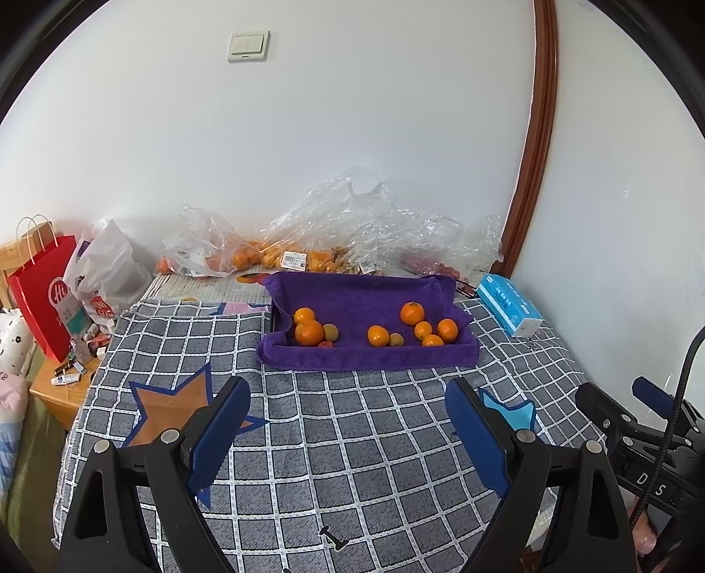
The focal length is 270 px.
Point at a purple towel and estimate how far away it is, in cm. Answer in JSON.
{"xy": [353, 303], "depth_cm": 50.5}
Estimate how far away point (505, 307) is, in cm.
50.1
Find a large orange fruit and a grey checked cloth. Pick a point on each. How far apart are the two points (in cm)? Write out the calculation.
Large orange fruit: at (309, 331), depth: about 38.2 cm
Grey checked cloth: at (361, 454), depth: about 26.7 cm
Offset in the image plane: about 14.5 cm
Depth offset = 38.2 - 26.7 = 11.5 cm
Total distance = sqrt(offset in the image plane^2 + depth offset^2) = sqrt(14.5^2 + 11.5^2) = 18.5 cm
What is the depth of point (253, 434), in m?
0.27
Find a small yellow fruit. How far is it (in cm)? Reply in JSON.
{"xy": [331, 331], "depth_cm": 40.4}
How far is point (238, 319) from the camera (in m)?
0.42
